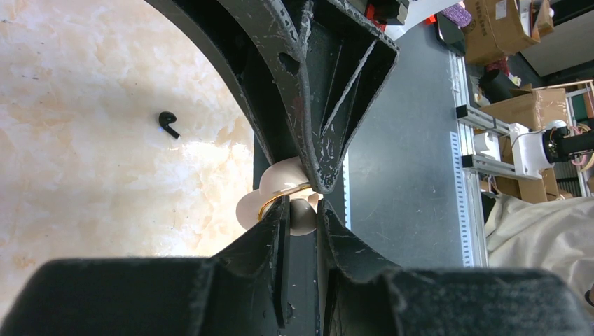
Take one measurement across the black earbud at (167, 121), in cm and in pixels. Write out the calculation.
True span ≈ 2.4 cm
Edges: (165, 111), (170, 134)
Span in the image = √((170 - 165)² + (134 - 111)²) = 24 px
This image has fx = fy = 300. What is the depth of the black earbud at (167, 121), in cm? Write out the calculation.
Distance = focal length × true span / span in the image = 300 × 2.4 / 24 = 30.0 cm
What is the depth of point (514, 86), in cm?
301.1
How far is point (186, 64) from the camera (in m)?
0.356
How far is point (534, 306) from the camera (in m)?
0.032
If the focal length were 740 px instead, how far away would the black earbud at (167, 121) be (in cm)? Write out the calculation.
Distance = focal length × true span / span in the image = 740 × 2.4 / 24 = 74.0 cm
